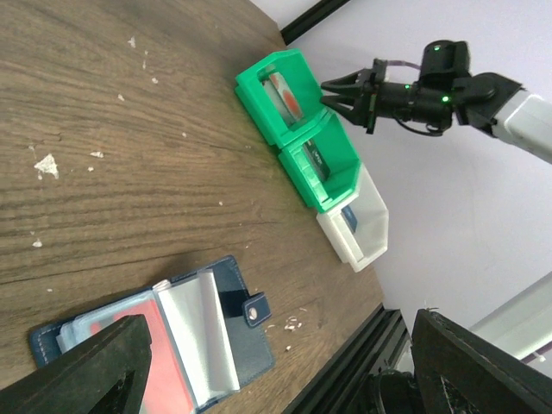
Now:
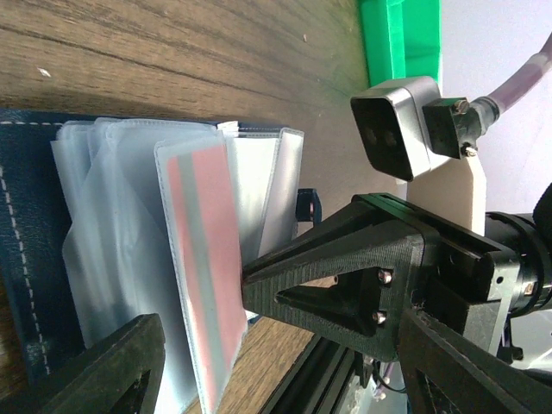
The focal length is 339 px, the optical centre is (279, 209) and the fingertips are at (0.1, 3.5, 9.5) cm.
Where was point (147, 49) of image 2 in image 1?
[101, 259]
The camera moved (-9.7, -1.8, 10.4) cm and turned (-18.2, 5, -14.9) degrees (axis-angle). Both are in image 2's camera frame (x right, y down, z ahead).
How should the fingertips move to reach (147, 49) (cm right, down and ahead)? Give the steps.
Same point in image 1: (101, 259)
Lens distortion: small
Corrected for the turn = (101, 259) rotated by (18.2, -5, 14.9) degrees = (63, 95)
Parallax in x = 63 − 147 = -84 px
Pixels from centre = 63 − 279 = -216 px
Depth = (focal length × move right − pixels from centre × move ahead) ÷ parallax = (339 × (-9.7) − (-216) × 10.4) ÷ (-84) = (-3288.3 − (-2246.4)) ÷ (-84) = -1041.9 ÷ (-84) = 12.4 cm
Right of the camera = (x − centre x) × depth ÷ focal length = (147 − 279) × 12.4 ÷ 339 = -4.8 cm
Down from the camera = (y − centre y) × depth ÷ focal length = (49 − 209) × 12.4 ÷ 339 = -5.9 cm
From the fingertips = (right, down, depth) − fingertips = (-4.8, -5.9, 12.4) − (0.1, 3.5, 9.5) = (-4.9, -9.4, 2.9) cm
Between the fingers? no
